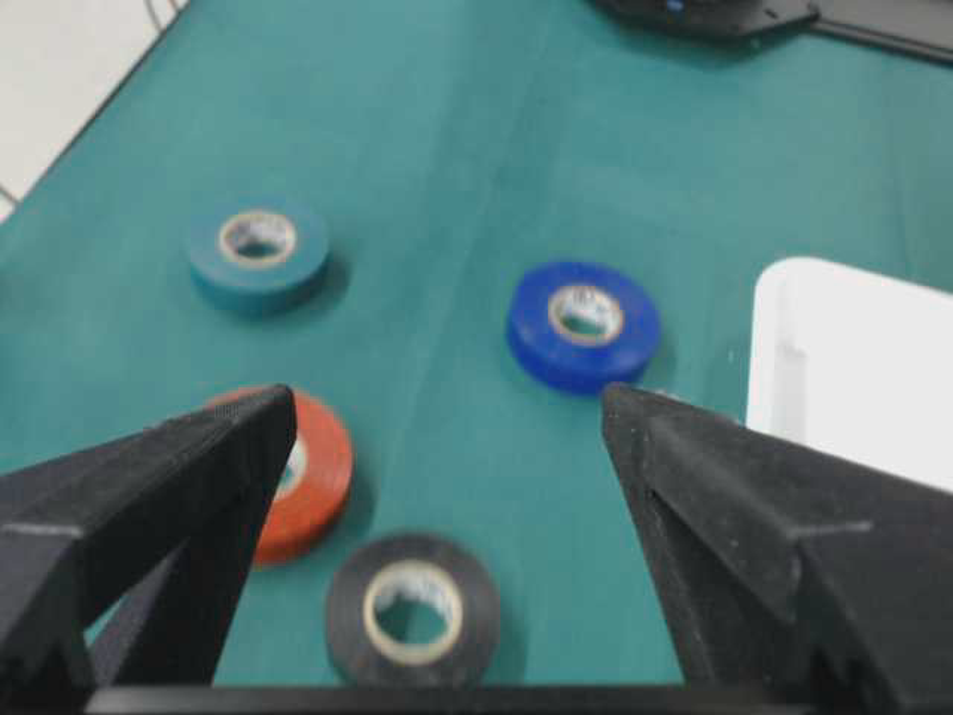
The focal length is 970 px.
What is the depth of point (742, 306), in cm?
50.5
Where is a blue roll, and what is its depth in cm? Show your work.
Position in the image: (584, 331)
Edge pixels: (508, 327), (658, 327)
Size in pixels = 658 - 508 = 150 px
True size ~ 7.3 cm
Distance from the camera = focal length * true size / size in pixels = 970 * 7.3 / 150 = 47.2 cm
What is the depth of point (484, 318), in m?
0.48
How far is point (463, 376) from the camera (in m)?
0.45
